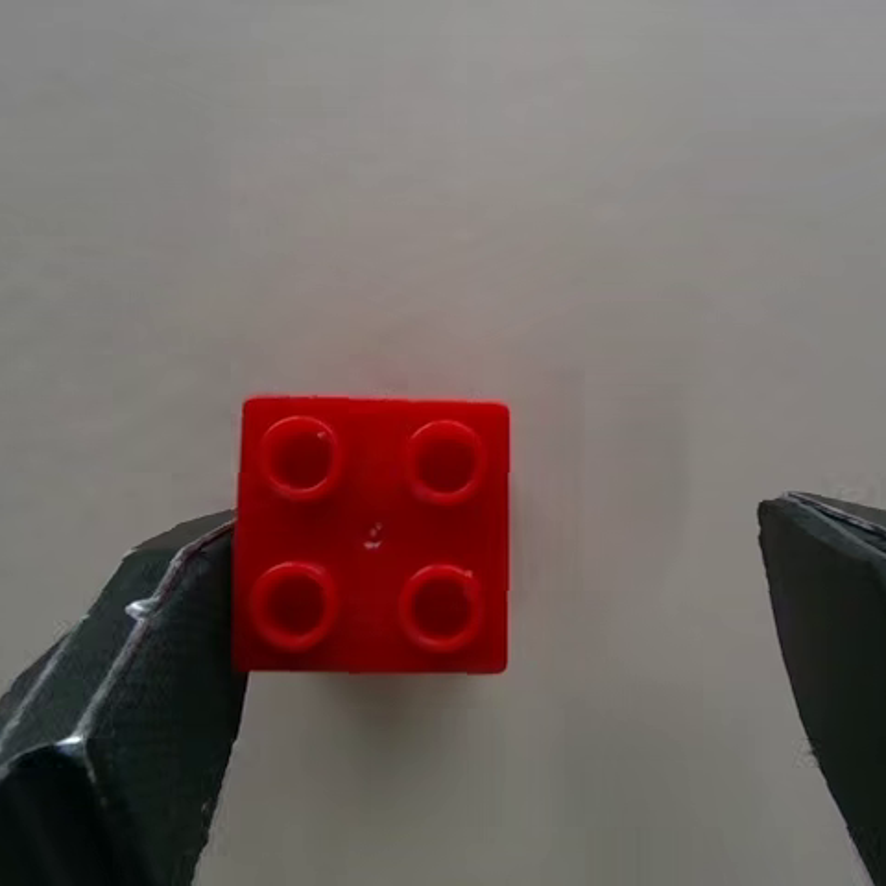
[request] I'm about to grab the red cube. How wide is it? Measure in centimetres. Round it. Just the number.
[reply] 3
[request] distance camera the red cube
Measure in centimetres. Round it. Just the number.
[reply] 8
